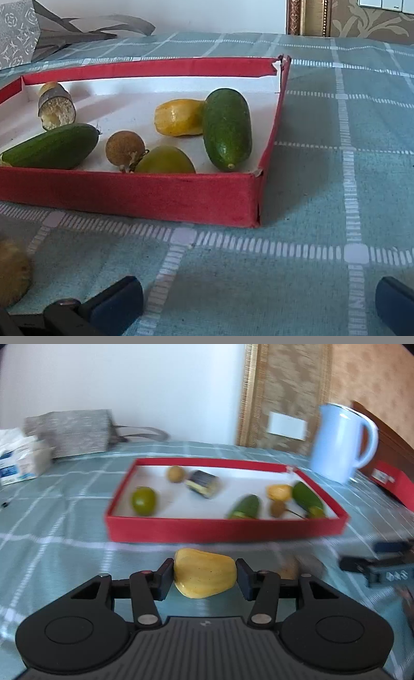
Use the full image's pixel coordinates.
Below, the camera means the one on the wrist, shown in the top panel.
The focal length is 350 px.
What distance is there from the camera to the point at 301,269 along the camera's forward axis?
0.523ft

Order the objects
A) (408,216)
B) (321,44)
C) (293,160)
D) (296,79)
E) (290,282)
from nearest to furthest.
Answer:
(290,282), (408,216), (293,160), (296,79), (321,44)

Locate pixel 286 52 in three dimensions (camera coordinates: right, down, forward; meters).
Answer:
(0.107, -0.165, 0.471)

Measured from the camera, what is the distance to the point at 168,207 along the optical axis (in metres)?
0.186

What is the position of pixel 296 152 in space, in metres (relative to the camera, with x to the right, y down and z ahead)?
(0.064, -0.012, 0.249)

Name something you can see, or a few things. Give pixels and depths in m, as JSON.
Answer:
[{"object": "tray", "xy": [90, 191], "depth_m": 0.191}]

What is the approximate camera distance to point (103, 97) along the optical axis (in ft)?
1.191

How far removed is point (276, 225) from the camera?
0.188 meters

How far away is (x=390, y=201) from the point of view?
0.194 m

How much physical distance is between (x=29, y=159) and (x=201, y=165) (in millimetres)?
118

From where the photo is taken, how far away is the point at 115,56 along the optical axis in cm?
52.9

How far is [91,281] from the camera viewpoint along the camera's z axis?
6.50 inches

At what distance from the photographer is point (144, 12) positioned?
0.775 meters

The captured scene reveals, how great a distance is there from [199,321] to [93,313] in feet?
0.194

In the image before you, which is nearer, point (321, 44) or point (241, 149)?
point (241, 149)

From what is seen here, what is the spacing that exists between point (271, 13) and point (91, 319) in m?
0.742

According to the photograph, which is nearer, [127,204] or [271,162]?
[127,204]

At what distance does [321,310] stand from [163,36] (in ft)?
1.874
